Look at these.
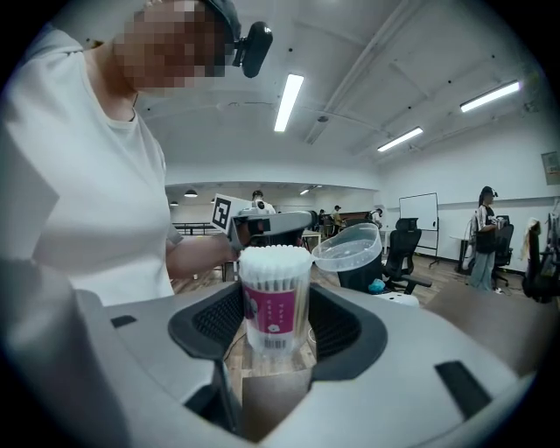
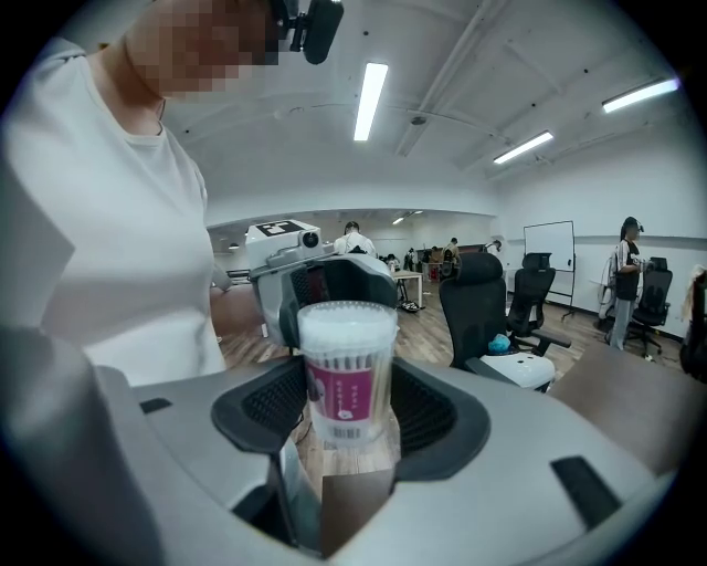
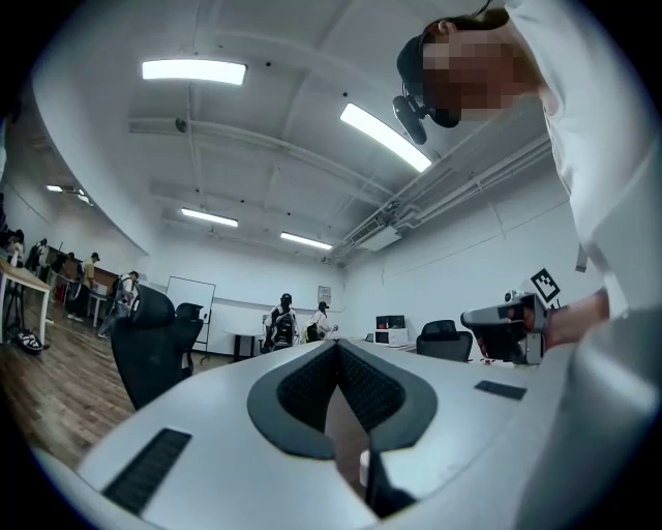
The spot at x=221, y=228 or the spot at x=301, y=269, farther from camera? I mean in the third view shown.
The spot at x=301, y=269 is further away.
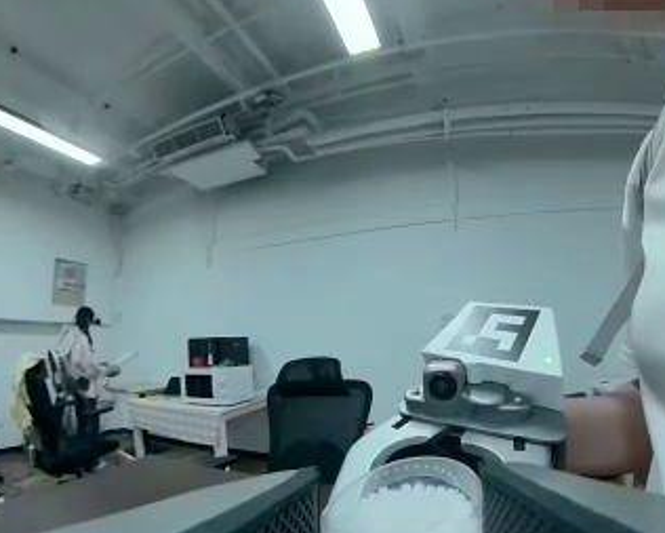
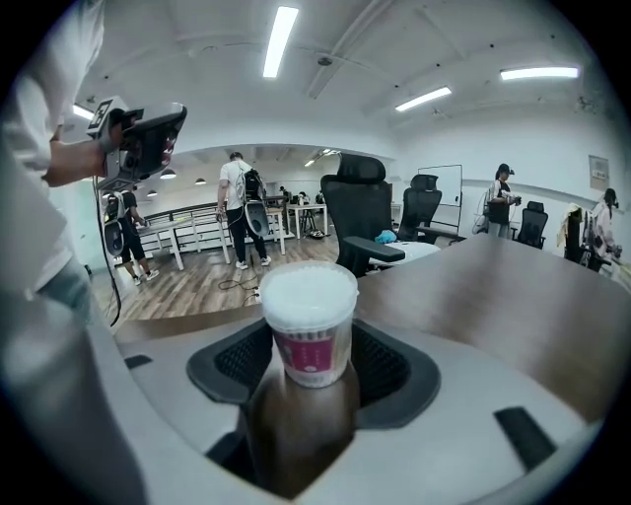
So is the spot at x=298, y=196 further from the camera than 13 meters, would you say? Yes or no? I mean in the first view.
no
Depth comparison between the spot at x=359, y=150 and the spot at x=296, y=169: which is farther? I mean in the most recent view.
Looks like the spot at x=296, y=169.
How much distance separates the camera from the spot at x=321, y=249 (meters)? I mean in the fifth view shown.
2.74 meters from the camera.
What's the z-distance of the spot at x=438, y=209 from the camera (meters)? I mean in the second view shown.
The depth is 3.51 meters.
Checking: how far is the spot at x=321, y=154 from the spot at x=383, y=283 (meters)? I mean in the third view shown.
The distance is about 3.13 meters.
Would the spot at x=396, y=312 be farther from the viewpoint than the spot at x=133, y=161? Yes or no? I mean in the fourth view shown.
no
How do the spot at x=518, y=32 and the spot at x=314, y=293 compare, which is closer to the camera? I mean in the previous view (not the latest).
The spot at x=518, y=32 is closer.
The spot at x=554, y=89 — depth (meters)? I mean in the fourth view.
It's 2.42 meters away.
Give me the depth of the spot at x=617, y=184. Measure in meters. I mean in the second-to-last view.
I'd estimate 2.10 meters.
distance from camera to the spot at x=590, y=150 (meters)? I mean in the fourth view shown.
Its depth is about 2.25 meters.
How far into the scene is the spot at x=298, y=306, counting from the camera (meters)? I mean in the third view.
Depth: 4.45 meters.
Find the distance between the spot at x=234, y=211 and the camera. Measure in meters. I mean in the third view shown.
Around 3.30 meters.
